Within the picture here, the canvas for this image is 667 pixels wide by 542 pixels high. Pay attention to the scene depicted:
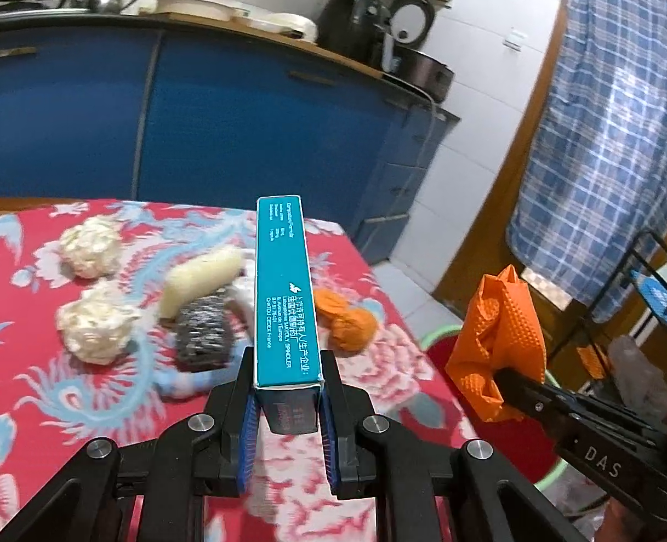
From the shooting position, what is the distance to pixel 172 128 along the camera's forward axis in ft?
1.753

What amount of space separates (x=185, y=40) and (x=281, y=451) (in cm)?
60.7

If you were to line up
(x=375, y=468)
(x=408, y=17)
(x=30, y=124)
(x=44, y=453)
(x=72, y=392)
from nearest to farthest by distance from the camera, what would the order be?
(x=375, y=468) < (x=44, y=453) < (x=72, y=392) < (x=30, y=124) < (x=408, y=17)

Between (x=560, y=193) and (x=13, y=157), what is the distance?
1.606 metres

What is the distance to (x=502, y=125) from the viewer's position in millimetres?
1195

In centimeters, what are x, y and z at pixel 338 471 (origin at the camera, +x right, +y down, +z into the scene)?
(0.2, 4.4, 6.6)

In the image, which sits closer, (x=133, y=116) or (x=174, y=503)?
(x=174, y=503)

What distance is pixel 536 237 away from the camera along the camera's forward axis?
1.198 meters

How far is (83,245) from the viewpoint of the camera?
222mm

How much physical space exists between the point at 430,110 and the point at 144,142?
1010 mm

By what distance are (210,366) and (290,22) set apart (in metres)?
1.025

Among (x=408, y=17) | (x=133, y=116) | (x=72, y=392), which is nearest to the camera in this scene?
(x=72, y=392)

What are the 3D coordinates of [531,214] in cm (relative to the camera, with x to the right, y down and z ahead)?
(80.8, -22.3, 118.9)

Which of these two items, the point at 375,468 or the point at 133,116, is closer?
the point at 375,468

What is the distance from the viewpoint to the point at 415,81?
109.1 centimetres

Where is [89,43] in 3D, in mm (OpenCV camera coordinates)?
(-354, -350, 323)

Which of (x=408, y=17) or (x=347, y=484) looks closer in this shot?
(x=347, y=484)

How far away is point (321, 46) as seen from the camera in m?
0.957

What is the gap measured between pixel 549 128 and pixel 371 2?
794 mm

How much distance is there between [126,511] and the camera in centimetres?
5.1

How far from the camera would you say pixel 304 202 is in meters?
0.955

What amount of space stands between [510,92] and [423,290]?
0.997 meters

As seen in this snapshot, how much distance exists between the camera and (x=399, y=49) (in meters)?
1.079
